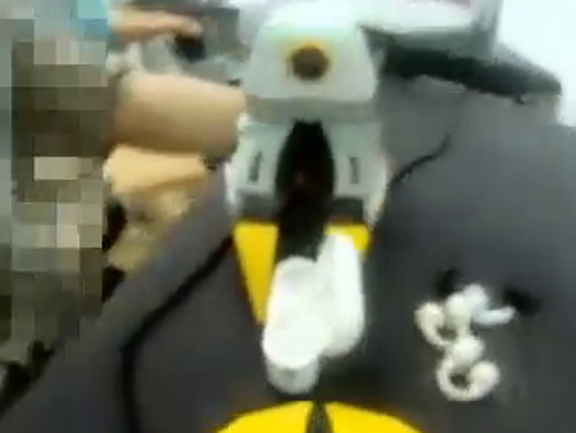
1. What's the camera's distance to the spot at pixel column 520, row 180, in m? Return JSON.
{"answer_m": 0.344}
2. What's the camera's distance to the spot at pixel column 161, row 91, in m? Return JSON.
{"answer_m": 0.342}
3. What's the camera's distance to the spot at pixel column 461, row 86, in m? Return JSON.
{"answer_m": 1.139}
